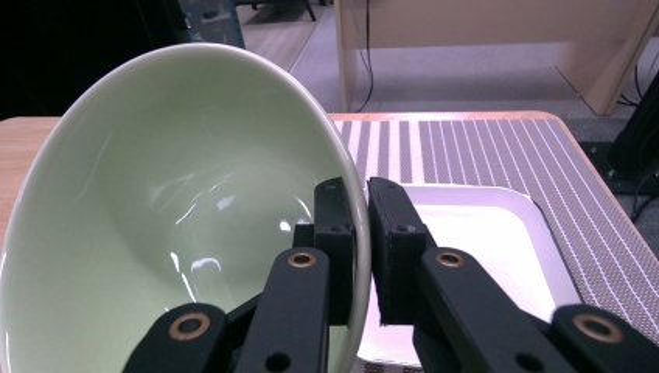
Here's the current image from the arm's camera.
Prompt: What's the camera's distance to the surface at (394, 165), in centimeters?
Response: 34.7 centimeters

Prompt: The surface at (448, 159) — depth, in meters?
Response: 0.346 meters

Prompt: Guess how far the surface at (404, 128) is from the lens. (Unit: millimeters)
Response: 396 millimeters

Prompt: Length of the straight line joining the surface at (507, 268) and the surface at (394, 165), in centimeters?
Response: 14.5 centimeters

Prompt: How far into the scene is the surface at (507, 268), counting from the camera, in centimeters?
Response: 24.4 centimeters

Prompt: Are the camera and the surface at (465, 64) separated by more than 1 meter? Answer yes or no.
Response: yes

